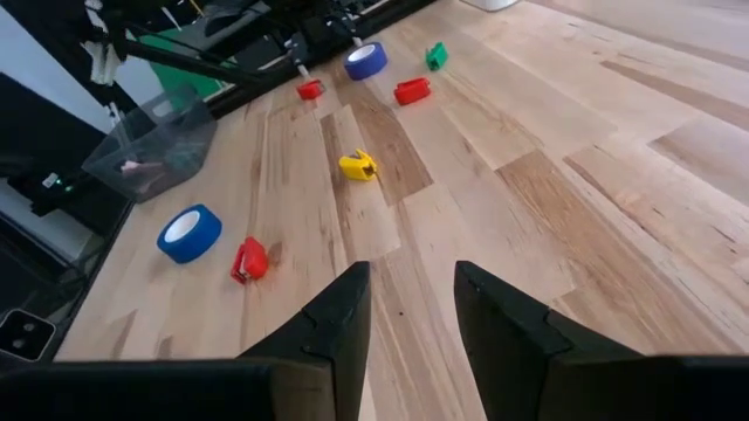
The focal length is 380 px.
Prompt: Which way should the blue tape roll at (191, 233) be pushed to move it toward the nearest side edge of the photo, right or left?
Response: left

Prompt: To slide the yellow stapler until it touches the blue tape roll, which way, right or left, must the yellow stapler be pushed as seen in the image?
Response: left

